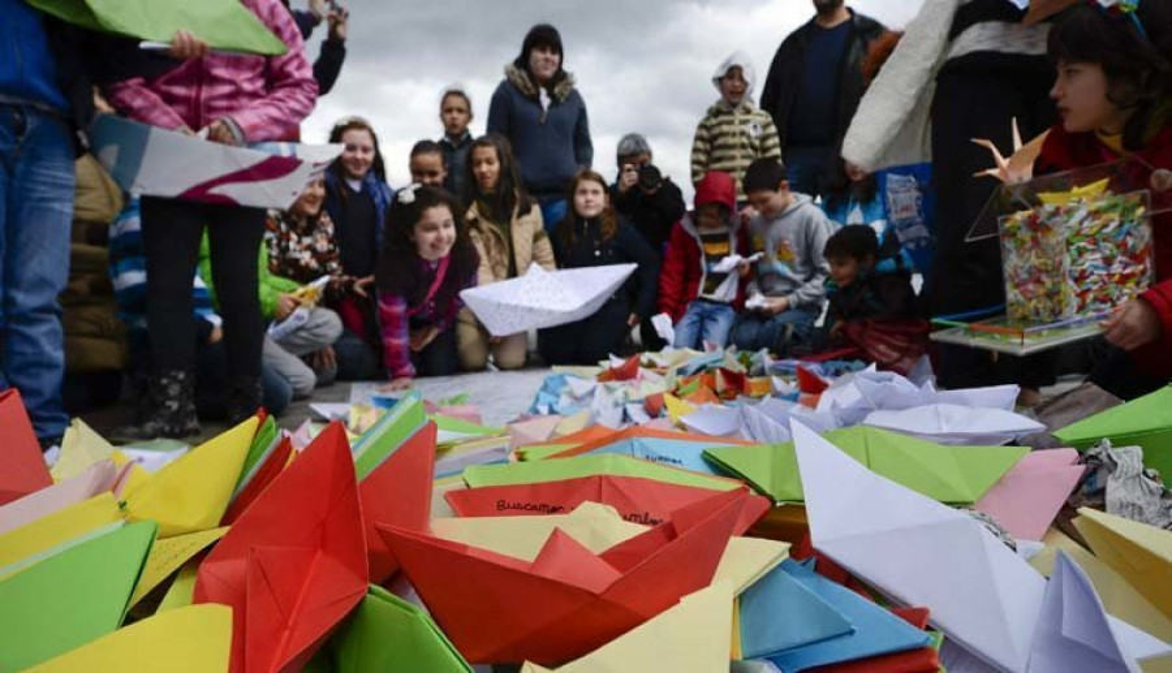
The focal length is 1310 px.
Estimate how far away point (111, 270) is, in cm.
415.3
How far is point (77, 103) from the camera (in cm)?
325.5
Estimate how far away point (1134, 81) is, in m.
2.922
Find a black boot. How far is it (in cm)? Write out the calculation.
Location: (167, 409)
Edges: (142, 439), (193, 375)
Size in pixels = √((193 - 142)² + (439 - 375)²) = 82 px
Real size ≈ 22.8 cm
Distance from the camera = focal length · real size / size in pixels = 1310 · 22.8 / 82 = 364.2 cm
